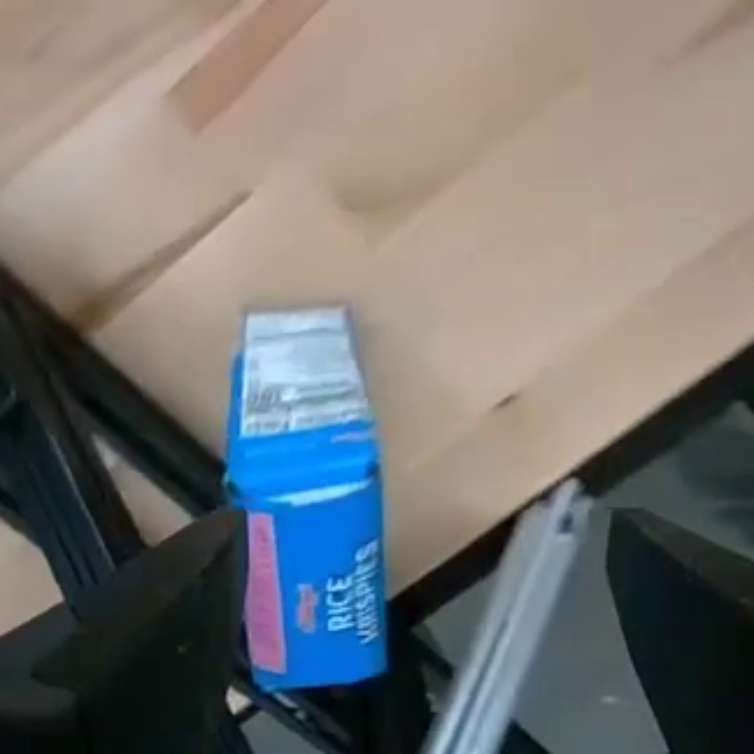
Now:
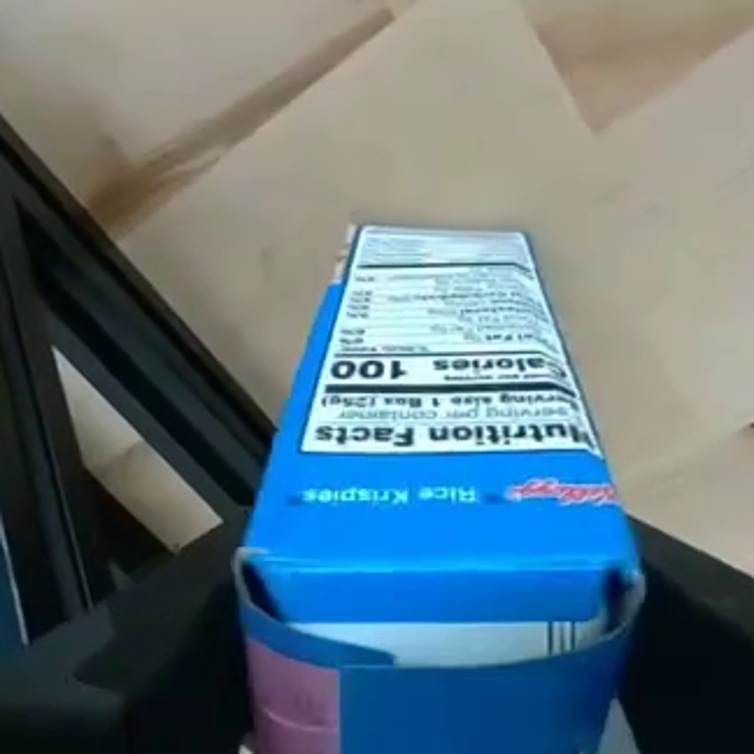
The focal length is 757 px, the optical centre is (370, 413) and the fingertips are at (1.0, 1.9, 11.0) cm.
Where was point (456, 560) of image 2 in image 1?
[313, 471]
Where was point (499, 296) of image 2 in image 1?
[324, 350]
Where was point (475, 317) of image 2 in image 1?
[312, 363]
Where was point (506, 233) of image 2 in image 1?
[333, 308]
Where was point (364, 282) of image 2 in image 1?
[254, 349]
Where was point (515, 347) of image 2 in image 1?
[332, 377]
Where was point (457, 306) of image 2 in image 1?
[302, 358]
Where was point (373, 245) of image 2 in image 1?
[255, 326]
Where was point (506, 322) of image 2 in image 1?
[327, 364]
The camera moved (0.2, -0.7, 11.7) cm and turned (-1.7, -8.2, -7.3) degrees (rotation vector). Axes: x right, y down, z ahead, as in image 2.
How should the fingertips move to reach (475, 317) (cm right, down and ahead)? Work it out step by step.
Match in image 1: (312, 363)
Lens distortion: small
With the camera's turn undone = (312, 363) rotated by (1.7, 8.2, 7.3) degrees = (429, 340)
Parallax in x = 429 - 475 = -46 px
Pixels from centre = 429 - 370 = 59 px
Depth = (focal length * move right - pixels from centre * move ahead) / parallax = (757 * 0.2 - 59 * 11.7) / (-46) = (151.4 - 690.3) / (-46) = -538.9 / (-46) = 11.7 cm
Right of the camera = (x - centre x) * depth / focal length = (475 - 370) * 11.7 / 757 = 1.6 cm
Down from the camera = (y - centre y) * depth / focal length = (317 - 413) * 11.7 / 757 = -1.5 cm
From the fingertips = (right, down, depth) - fingertips = (1.6, -1.5, 11.7) - (1.0, 1.9, 11.0) = (0.6, -3.4, 0.7) cm
Is that point where the fingertips would close? no
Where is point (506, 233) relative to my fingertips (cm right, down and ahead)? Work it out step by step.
Match in image 1: (333, 308)
Lens distortion: small
With the camera's turn undone = (333, 308) rotated by (1.7, 8.2, 7.3) degrees = (457, 288)
Parallax in y = 288 - 233 = 55 px
Pixels from centre = 288 - 413 = -125 px
Depth = (focal length * move down - pixels from centre * move ahead) / parallax = (757 * (-0.7) - (-125) * 11.7) / 55 = (-529.9 - (-1462.5)) / 55 = 932.6 / 55 = 17.0 cm
Right of the camera = (x - centre x) * depth / focal length = (506 - 370) * 17.0 / 757 = 3.1 cm
Down from the camera = (y - centre y) * depth / focal length = (233 - 413) * 17.0 / 757 = -4.0 cm
From the fingertips = (right, down, depth) - fingertips = (3.1, -4.0, 17.0) - (1.0, 1.9, 11.0) = (2.1, -5.9, 6.0) cm
Is that point where the fingertips would close? no
